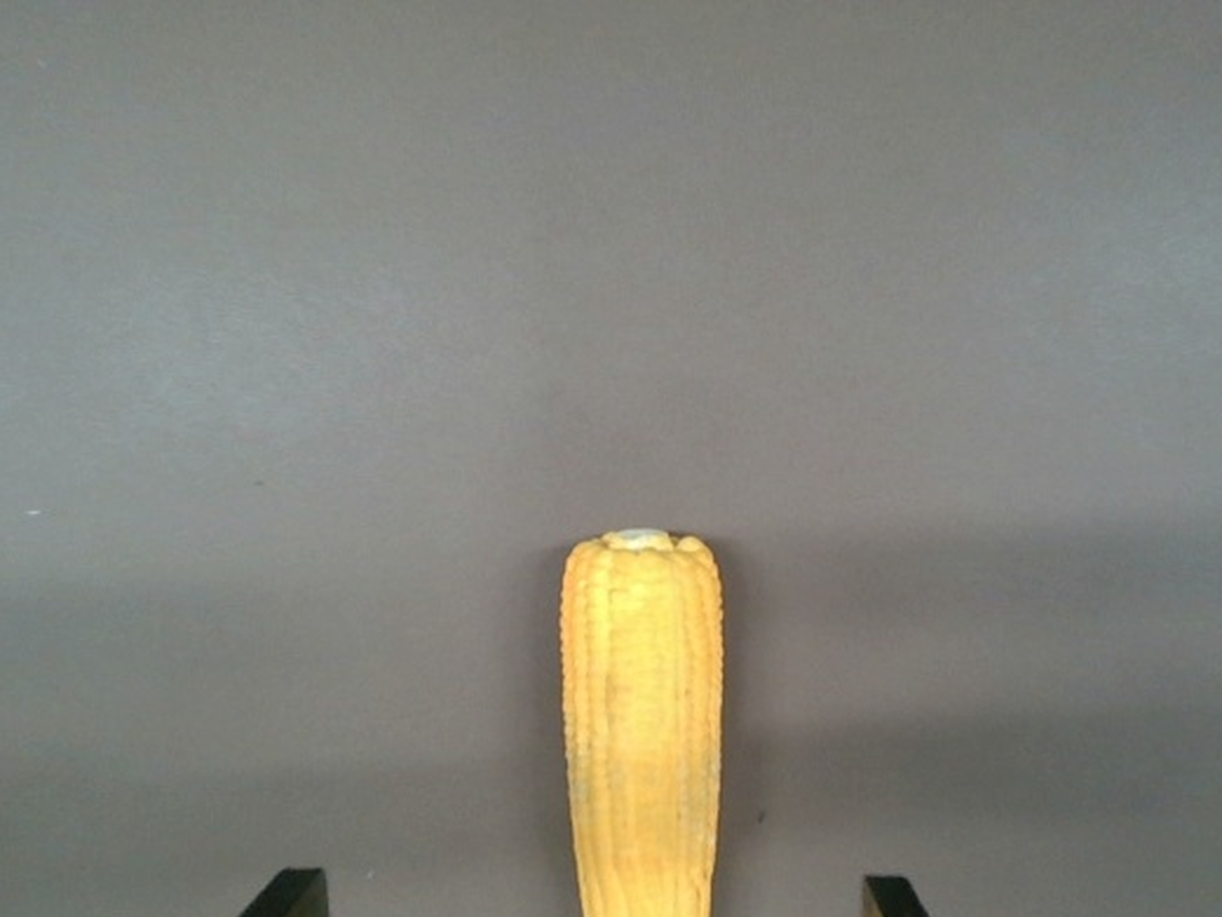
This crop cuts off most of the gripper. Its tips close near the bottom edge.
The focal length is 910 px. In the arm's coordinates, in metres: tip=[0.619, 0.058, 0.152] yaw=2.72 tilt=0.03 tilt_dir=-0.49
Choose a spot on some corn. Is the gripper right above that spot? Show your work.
Corn: pixel (643, 646)
Where the gripper would land: (635, 722)
Gap right in the picture ≈ 0.003 m
Gap up in the picture ≈ 0.024 m
Picture right, in the arm's axes = (cos(yaw), sin(yaw)) = (cos(2.72), sin(2.72)) = (-0.912, 0.409)
Picture up, in the arm's axes = (-sin(yaw), cos(yaw)) = (-0.409, -0.912)
Move = gap right · picture right + gap up · picture up = 0.003 · (-0.912, 0.409) + 0.024 · (-0.409, -0.912) = (-0.013, -0.021) m
Goal = tip + move = (0.619, 0.058) + (-0.013, -0.021) = (0.606, 0.037) m
Length of the move = √((-0.013)² + (-0.021)²) = 0.025 m
Lined up (within 0.02 m)? 0.025 ≥ 0.02, so no
